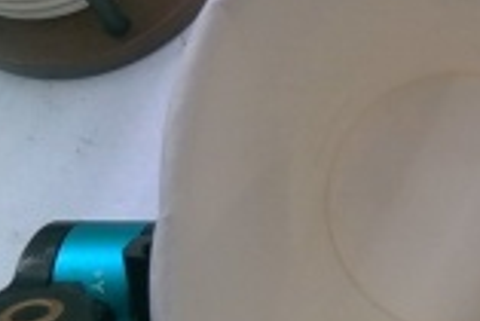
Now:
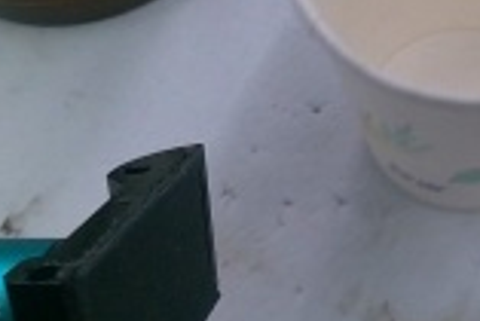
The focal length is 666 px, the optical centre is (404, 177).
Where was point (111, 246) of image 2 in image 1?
on the gripper
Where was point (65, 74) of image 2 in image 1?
[75, 123]
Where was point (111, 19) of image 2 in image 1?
[113, 72]
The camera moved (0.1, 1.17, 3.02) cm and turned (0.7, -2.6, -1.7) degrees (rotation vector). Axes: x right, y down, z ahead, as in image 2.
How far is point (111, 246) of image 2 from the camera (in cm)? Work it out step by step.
Same point in image 1: it moves with the camera, so can't triangulate
Depth ≈ 7.2 cm
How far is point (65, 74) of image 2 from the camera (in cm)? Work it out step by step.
Same point in image 1: (75, 123)
Lens distortion: small
Corrected for the turn = (75, 123) rotated by (-0.7, 2.6, 1.7) degrees = (114, 123)
Parallax in x = 114 - 65 = 49 px
Pixels from centre = 114 - 404 = -290 px
Depth = (focal length · move right - pixels from centre · move ahead) / parallax = (666 · 0.1 - (-290) · 3.02) / 49 = (66.6 - (-875.8)) / 49 = 942.4 / 49 = 19.2 cm
